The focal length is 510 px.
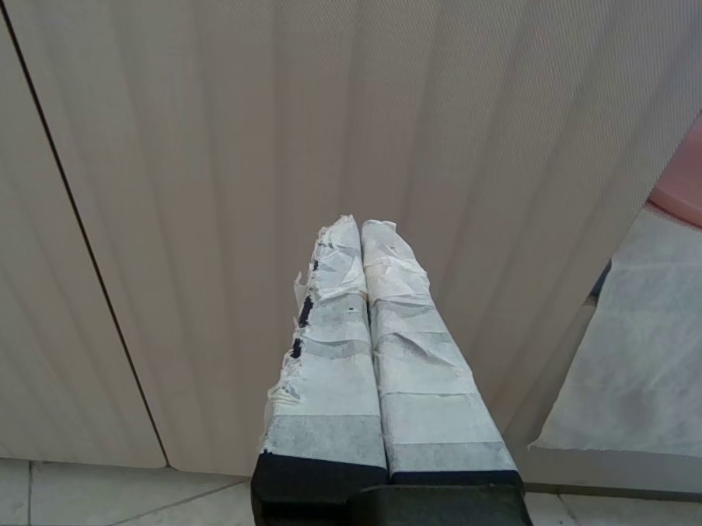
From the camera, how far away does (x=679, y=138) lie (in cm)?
33.5

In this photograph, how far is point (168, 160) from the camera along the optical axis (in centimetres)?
34.0

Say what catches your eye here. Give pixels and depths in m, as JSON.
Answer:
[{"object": "ribbed cabinet door", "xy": [207, 175], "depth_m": 0.349}]

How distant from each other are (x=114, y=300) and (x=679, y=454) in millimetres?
663

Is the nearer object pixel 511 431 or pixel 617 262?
pixel 617 262

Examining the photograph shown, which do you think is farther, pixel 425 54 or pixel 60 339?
pixel 60 339

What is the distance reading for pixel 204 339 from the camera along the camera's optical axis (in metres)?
0.472

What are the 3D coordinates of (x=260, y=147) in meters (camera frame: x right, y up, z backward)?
(-0.061, 0.077, -0.334)

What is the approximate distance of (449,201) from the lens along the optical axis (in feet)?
1.200

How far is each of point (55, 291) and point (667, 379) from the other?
0.598 metres

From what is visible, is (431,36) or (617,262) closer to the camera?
(431,36)

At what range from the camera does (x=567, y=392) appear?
559 millimetres

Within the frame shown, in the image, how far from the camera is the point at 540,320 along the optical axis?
1.493ft

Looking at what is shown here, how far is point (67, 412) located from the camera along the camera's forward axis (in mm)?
564

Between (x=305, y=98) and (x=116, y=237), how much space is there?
19.1 centimetres

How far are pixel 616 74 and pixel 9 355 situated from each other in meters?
0.573

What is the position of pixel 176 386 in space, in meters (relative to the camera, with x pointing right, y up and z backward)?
(-0.186, -0.131, -0.525)

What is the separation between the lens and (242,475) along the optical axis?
2.191 ft
